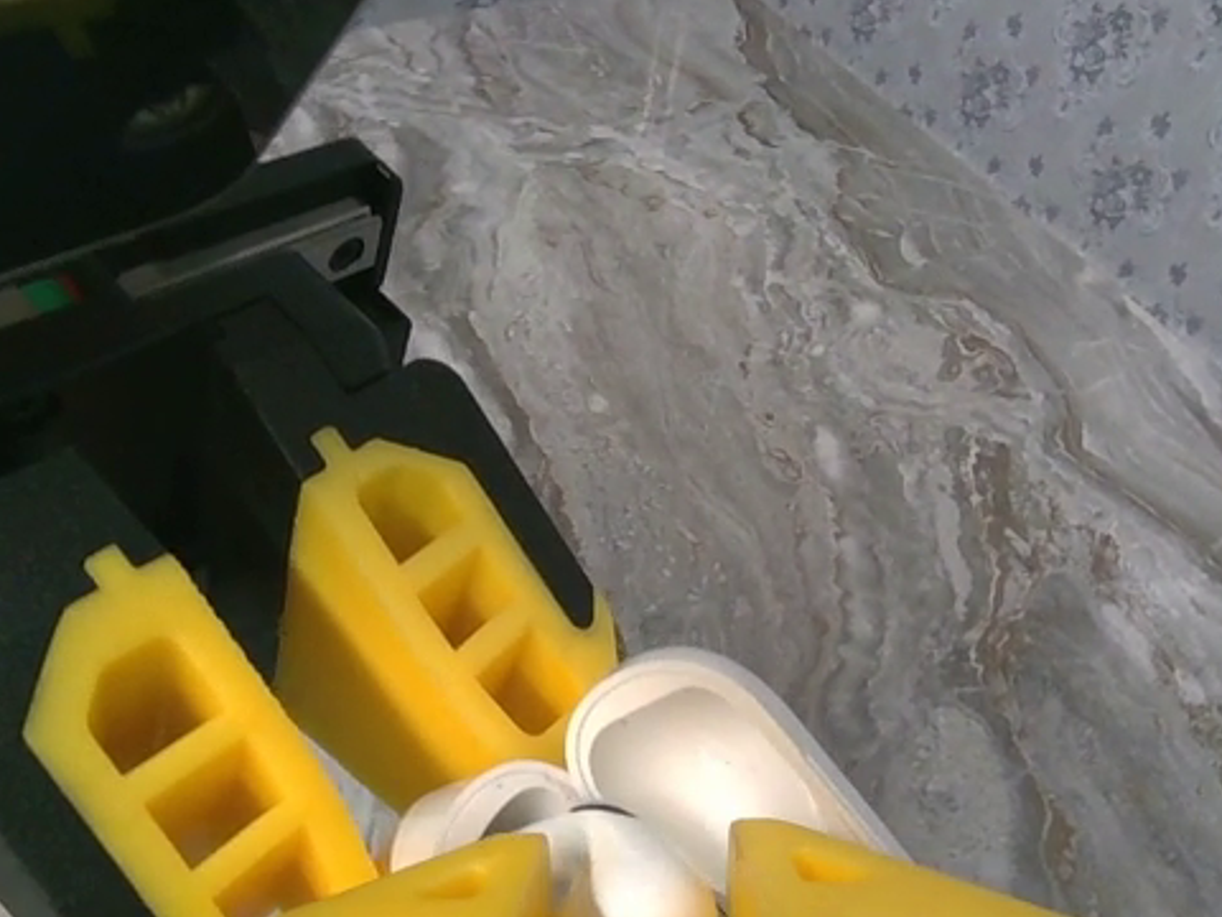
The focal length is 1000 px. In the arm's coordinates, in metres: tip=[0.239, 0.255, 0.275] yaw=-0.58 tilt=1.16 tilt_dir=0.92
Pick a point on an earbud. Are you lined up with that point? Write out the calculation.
Earbud: at (637, 915)
Where the gripper would land if it went straight down: (639, 871)
Gap right in the image ~ -0.001 m
Gap up in the image ~ -0.007 m
Image right, in the arm's axes = (cos(yaw), sin(yaw)) = (cos(-0.58), sin(-0.58)) = (0.836, -0.548)
Image up, in the arm's axes = (-sin(yaw), cos(yaw)) = (0.548, 0.836)
Move = gap right * image right + gap up * image up = -0.001 * (0.836, -0.548) + (-0.007) * (0.548, 0.836) = (-0.005, -0.005) m
Goal = tip + move = (0.239, 0.255) + (-0.005, -0.005) = (0.234, 0.250) m
Distance to move = sqrt((-0.005)**2 + (-0.005)**2) = 0.007 m
Lined up (within 0.02 m)? 0.007 < 0.02, so yes
